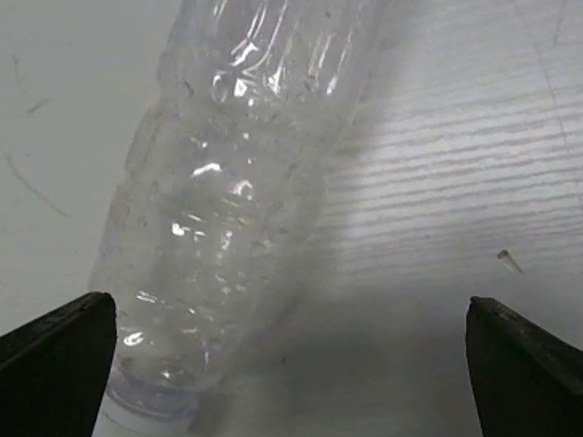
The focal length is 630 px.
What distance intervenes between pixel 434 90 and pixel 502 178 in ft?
0.125

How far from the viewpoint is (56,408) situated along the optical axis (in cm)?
11.8

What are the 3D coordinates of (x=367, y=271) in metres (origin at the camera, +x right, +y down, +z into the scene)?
(0.027, 0.019, 0.225)

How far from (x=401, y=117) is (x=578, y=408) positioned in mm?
151

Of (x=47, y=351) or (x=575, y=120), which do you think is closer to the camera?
(x=47, y=351)

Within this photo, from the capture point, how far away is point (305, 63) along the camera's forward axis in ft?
0.726

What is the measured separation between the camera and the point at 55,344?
117 mm

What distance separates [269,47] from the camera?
0.706 feet

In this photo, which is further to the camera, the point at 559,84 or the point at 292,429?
the point at 292,429

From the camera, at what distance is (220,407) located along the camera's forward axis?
0.241m

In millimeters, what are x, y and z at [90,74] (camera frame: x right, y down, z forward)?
(-80, -58, 256)

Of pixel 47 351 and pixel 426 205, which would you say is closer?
pixel 47 351

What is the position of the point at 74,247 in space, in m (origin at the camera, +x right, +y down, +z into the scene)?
(-0.088, 0.012, 0.258)

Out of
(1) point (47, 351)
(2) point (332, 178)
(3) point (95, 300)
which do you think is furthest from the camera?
(2) point (332, 178)

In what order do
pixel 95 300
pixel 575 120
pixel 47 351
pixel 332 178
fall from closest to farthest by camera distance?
pixel 47 351
pixel 95 300
pixel 575 120
pixel 332 178

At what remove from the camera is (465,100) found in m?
0.215

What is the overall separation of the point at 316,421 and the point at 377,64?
13.2 cm

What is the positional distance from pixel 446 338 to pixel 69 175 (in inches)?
6.36

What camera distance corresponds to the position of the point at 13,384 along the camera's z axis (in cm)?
10.1

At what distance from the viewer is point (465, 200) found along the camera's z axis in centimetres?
21.5

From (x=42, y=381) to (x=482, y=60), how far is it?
0.171 meters

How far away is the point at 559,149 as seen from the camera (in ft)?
0.679

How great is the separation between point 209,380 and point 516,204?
125 millimetres
